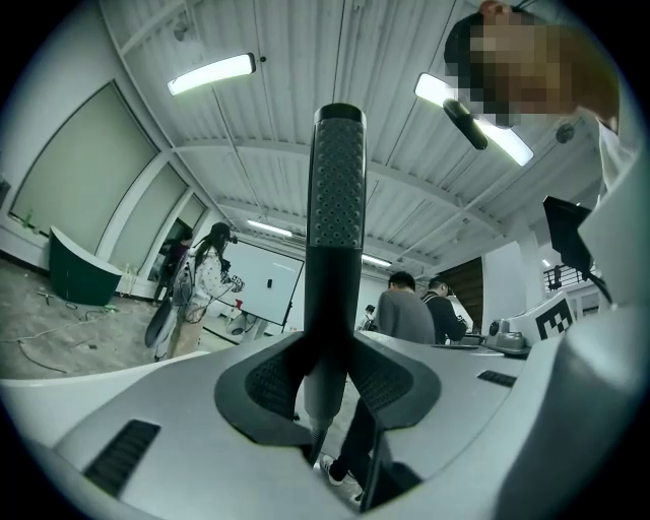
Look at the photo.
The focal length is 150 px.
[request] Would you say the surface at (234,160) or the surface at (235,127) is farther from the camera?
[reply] the surface at (234,160)
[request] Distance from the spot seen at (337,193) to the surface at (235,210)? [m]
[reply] 4.44 meters
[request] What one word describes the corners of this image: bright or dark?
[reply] Dark
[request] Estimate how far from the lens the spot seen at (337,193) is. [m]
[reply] 0.08 meters
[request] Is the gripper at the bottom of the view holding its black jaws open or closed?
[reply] The black jaws appear to be closed together around a dark upright object.
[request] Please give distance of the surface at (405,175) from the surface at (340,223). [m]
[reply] 2.42 meters
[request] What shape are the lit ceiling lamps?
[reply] Long, narrow bars
